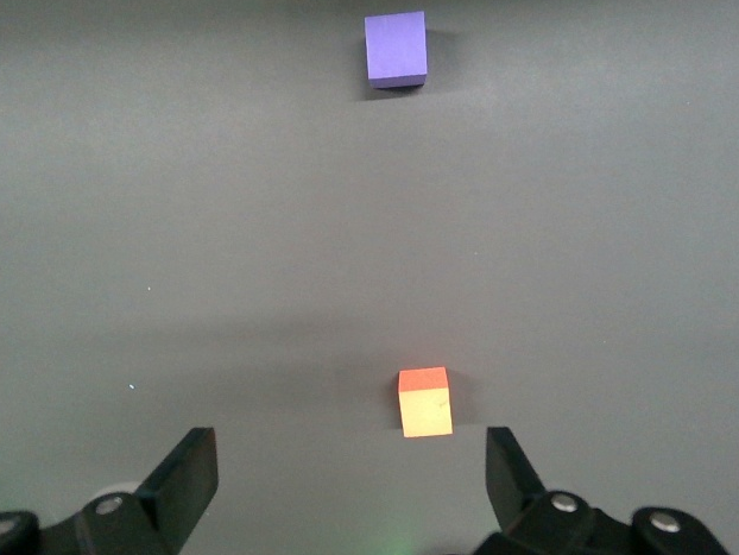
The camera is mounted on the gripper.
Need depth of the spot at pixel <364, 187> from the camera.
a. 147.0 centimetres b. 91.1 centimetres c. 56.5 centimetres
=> c
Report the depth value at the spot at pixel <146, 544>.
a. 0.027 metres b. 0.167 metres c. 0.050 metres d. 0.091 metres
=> d
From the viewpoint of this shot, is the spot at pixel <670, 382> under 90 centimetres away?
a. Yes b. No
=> a
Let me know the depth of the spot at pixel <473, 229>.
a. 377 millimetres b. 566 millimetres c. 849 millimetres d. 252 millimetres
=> b
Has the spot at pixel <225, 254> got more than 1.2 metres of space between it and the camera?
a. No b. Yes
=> a
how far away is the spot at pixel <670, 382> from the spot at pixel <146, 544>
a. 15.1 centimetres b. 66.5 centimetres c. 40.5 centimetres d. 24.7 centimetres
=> b
